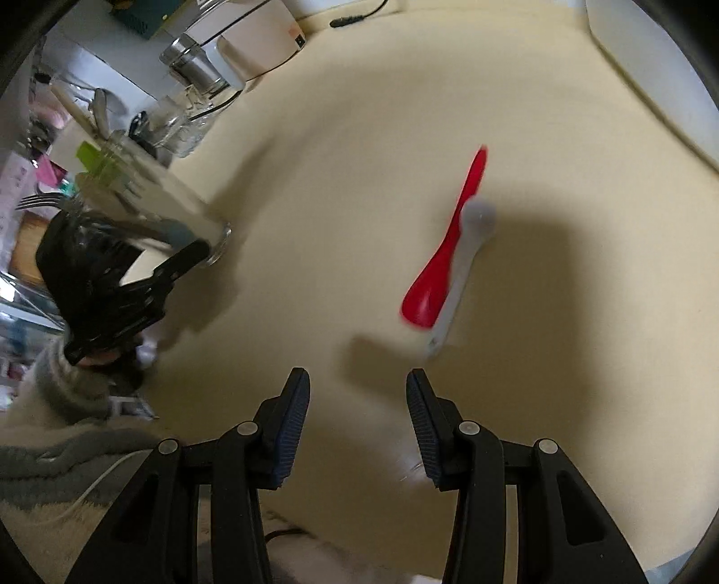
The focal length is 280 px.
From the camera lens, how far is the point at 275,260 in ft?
0.67

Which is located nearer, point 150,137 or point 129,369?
point 129,369

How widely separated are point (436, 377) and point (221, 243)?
216mm

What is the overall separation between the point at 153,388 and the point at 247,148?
30.1cm

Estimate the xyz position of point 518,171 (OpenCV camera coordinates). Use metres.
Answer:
(0.111, -0.091, 0.147)

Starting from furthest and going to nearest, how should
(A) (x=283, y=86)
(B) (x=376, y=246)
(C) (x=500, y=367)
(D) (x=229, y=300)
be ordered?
(A) (x=283, y=86) > (D) (x=229, y=300) > (B) (x=376, y=246) > (C) (x=500, y=367)

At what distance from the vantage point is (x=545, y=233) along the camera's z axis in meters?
0.13

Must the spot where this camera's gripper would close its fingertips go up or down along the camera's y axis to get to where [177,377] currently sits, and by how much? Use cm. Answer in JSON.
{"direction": "down", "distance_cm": 3.3}

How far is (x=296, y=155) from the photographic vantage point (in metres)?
0.23

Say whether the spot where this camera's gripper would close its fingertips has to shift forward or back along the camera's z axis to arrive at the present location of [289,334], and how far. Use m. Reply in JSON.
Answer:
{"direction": "forward", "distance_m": 0.054}

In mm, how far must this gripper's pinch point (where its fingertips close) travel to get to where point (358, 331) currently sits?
41

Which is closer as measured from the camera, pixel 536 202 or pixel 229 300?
pixel 536 202

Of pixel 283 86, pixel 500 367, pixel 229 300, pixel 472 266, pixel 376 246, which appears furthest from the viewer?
pixel 283 86

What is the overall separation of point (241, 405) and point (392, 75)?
34.7 cm

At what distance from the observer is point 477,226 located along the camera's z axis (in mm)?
149

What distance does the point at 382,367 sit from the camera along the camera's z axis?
6.00 inches

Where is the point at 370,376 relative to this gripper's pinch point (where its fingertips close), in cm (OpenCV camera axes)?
(0.8, 0.4, 2.5)

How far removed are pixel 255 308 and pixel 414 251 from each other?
0.406 ft

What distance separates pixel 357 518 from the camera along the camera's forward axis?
0.13 meters

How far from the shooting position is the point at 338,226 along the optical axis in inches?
7.48

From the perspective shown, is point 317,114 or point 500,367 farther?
point 317,114

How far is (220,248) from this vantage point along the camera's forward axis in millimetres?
236

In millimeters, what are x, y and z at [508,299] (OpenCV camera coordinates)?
(84, -3, 135)

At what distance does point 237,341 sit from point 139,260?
0.29 metres

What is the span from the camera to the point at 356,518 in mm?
133

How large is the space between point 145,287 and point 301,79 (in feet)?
1.11

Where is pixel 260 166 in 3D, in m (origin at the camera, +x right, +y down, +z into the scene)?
(-0.098, -0.145, 0.251)
